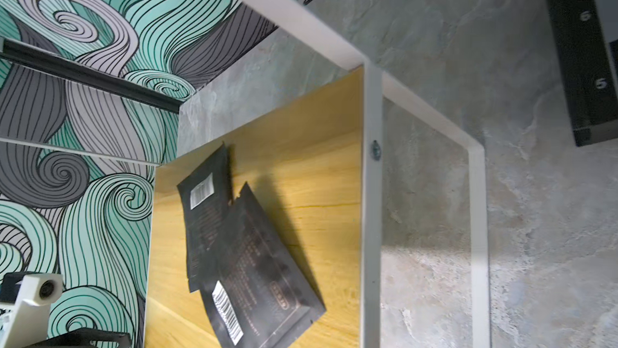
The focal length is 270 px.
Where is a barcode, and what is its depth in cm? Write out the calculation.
Location: (220, 294)
Edges: (215, 287), (240, 339)
Apparent span = √((240 - 215)² + (339 - 287)²) = 58 px
Real span ≈ 3.8 cm
Depth = focal length × real span / apparent span = 270 × 3.8 / 58 = 17.7 cm
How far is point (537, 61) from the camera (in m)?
0.199
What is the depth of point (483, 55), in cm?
22.4
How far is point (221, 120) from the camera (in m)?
0.538
